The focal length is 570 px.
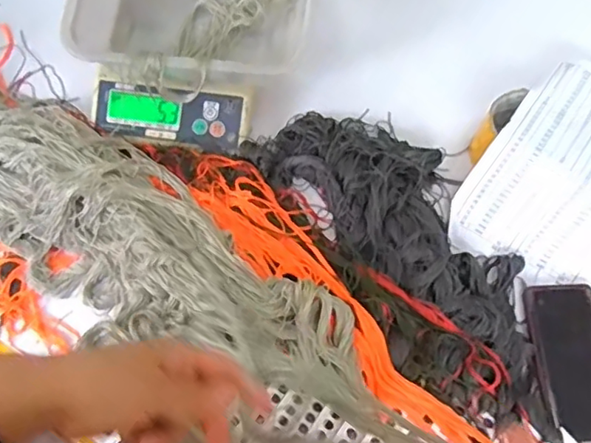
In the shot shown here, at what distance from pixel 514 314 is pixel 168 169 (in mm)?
430

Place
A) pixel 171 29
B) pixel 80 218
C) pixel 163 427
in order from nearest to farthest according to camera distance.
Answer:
pixel 163 427, pixel 80 218, pixel 171 29

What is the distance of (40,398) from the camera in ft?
1.136

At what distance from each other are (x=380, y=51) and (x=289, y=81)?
0.449ft

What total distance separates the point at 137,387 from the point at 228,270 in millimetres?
248

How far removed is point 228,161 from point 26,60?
1.130ft

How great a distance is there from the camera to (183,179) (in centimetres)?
66.8

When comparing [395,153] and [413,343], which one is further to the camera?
[395,153]

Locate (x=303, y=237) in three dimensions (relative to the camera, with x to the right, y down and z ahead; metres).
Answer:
(0.008, 0.019, 0.666)

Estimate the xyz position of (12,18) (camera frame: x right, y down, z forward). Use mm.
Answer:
(-410, -294, 810)

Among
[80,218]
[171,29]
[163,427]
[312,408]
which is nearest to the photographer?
[163,427]

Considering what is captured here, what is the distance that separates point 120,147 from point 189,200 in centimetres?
11.5

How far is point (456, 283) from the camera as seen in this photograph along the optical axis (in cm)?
65.1

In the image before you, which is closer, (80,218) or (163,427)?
(163,427)

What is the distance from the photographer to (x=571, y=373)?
65.4cm

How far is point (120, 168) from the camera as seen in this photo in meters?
0.655

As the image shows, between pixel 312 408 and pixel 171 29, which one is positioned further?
pixel 171 29

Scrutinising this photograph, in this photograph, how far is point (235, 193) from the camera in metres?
0.666

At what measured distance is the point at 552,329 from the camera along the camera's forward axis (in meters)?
0.662

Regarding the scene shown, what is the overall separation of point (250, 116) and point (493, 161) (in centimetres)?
29.3

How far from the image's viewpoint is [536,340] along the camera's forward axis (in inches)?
25.45

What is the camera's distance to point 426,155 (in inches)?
27.22

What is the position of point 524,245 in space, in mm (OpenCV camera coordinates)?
(267, 29, 689)
